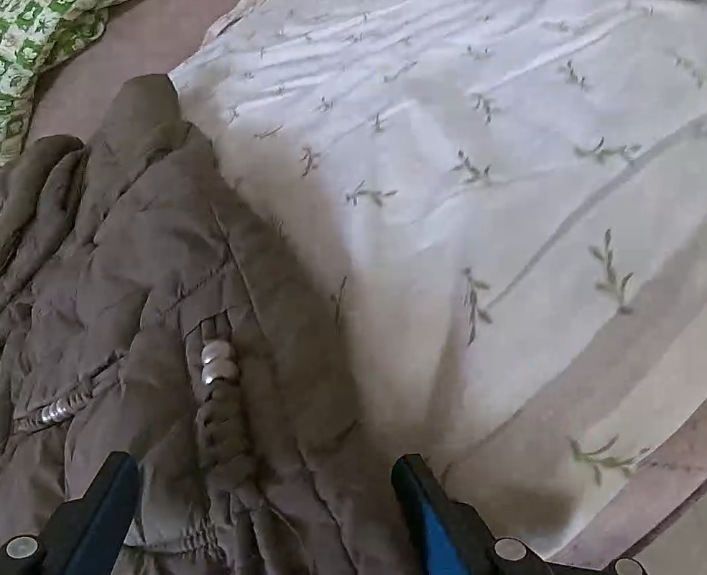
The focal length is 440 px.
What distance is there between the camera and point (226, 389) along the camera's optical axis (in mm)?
123

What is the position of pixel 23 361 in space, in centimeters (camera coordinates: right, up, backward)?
(-23.9, -4.9, -25.3)

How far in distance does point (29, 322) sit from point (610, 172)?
410 millimetres

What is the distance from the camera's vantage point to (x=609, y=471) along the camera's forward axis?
92 mm

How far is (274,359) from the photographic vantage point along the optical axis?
0.132 meters

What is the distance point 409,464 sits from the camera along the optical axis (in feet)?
0.335

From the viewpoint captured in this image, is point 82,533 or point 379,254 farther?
point 379,254

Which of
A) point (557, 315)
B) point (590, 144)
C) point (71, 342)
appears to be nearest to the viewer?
point (557, 315)

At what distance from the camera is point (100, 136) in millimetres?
360

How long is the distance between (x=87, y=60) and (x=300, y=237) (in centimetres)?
60.4

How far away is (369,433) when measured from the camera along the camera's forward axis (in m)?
0.130

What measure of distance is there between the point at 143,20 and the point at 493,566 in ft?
2.417

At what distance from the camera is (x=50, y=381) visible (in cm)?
20.3

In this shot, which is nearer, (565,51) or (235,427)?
(235,427)

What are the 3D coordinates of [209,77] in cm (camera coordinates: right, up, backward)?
(-14.4, 23.2, -42.3)

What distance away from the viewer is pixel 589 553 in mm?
93

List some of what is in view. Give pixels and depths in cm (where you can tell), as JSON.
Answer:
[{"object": "silver beads", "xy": [215, 359], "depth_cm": 13.0}, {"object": "braided side cord", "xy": [225, 421]}, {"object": "green checked pillow", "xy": [55, 12], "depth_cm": 41.0}, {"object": "white floral bedspread", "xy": [522, 149], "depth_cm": 15.9}, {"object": "padded brown coat", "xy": [127, 306], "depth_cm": 19.5}]

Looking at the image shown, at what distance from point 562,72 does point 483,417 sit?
16.1 cm
